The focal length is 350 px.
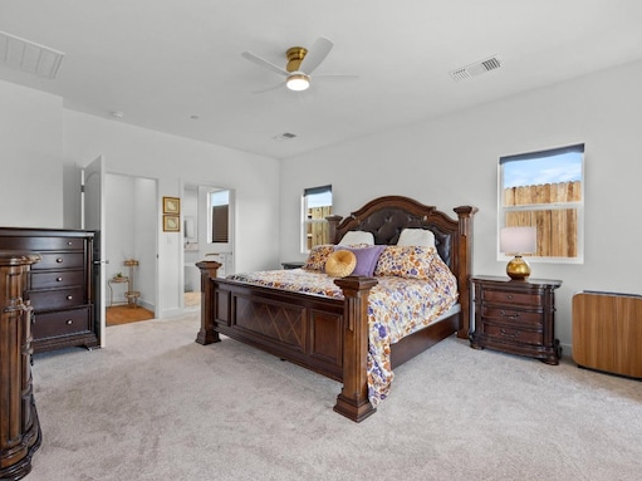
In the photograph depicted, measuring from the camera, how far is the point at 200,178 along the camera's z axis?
5487 millimetres

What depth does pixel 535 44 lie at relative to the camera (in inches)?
115

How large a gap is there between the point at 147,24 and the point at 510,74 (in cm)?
324

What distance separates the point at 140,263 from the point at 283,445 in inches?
202

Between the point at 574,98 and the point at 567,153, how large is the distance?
54cm

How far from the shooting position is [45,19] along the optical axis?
2.40 meters

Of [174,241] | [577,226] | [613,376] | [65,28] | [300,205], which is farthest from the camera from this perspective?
[300,205]

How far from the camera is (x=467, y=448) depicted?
1954mm

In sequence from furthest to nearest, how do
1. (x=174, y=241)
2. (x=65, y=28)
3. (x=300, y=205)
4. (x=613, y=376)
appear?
1. (x=300, y=205)
2. (x=174, y=241)
3. (x=613, y=376)
4. (x=65, y=28)

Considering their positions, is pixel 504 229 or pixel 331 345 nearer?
pixel 331 345

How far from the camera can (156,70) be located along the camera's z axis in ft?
10.4

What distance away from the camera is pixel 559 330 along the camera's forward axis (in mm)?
3673

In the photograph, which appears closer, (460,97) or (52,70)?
(52,70)

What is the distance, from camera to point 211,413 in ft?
7.40

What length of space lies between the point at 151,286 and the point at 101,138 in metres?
2.41

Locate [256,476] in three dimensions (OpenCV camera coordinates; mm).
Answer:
(-318, 1155, 1677)

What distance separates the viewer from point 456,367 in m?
3.21

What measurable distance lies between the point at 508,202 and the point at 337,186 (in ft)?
8.31

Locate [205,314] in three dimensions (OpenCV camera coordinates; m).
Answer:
(-1.30, 0.83, 3.80)

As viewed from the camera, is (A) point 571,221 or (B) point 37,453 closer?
(B) point 37,453

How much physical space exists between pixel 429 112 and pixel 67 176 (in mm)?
4586

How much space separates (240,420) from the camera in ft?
7.18

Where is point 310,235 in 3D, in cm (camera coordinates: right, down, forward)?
(-20, -9, 618)
